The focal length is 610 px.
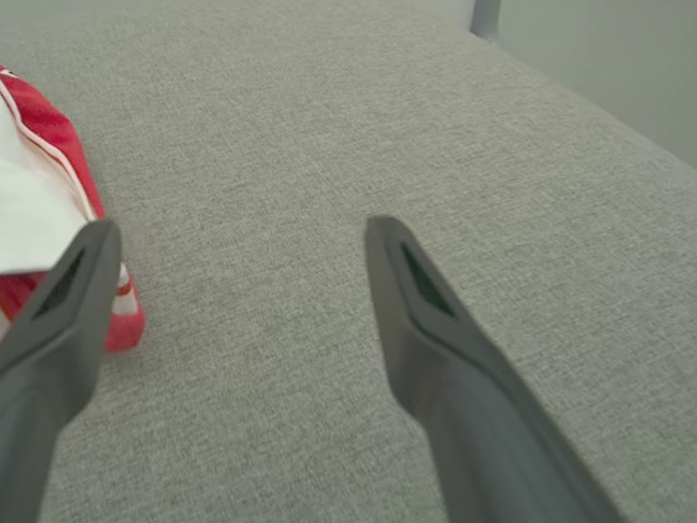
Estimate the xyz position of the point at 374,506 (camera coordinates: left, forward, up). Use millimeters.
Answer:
(-6, 182, -67)

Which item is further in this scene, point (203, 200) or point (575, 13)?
point (575, 13)

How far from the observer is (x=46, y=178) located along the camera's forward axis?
0.625 ft

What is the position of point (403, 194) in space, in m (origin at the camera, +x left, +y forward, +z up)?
(-0.023, 0.277, 0.029)

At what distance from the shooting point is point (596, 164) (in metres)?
0.309

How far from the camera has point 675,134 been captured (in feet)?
3.950

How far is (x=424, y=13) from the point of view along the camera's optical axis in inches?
17.42

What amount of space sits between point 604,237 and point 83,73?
278 mm

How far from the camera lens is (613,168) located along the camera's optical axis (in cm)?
30.7

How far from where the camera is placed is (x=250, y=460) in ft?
0.611

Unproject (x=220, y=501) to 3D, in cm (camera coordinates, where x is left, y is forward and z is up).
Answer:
(3.6, 17.7, -6.8)

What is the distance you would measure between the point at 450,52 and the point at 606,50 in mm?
1184

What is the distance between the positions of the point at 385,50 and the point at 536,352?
227 millimetres

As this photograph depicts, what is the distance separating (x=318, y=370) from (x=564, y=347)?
0.272 ft

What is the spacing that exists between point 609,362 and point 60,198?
18.7 centimetres

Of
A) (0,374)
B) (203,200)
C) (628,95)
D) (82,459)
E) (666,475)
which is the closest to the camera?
(0,374)

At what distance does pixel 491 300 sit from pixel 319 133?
119 millimetres

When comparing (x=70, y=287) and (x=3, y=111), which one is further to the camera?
(x=3, y=111)

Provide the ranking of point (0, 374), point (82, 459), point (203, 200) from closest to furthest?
point (0, 374) → point (82, 459) → point (203, 200)

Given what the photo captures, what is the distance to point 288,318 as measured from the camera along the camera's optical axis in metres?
0.222

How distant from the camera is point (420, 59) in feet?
1.238

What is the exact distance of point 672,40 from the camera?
1456 millimetres

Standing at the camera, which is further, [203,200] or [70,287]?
[203,200]
